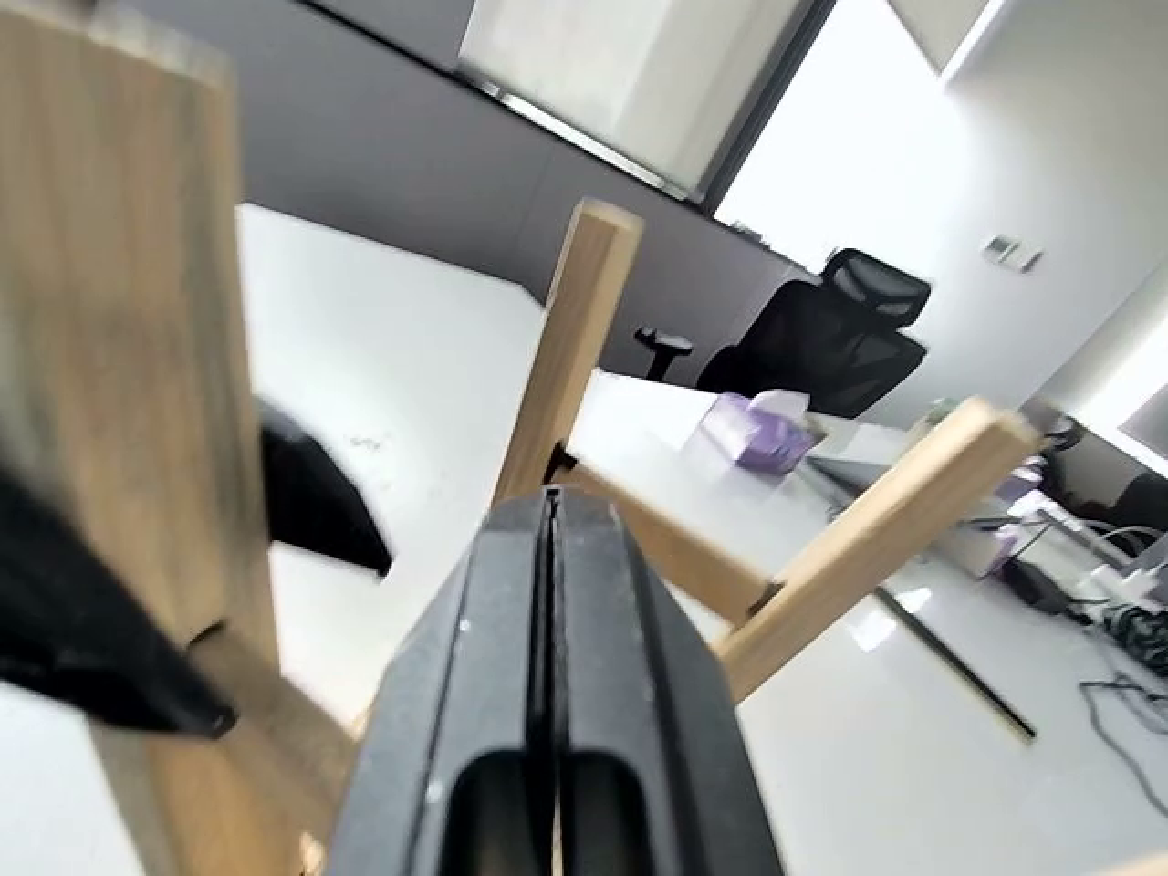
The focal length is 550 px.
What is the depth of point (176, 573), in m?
0.10
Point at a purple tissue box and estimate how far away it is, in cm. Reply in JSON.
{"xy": [763, 442], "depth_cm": 73.7}
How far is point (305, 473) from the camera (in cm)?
11.2
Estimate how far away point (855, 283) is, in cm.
163.9
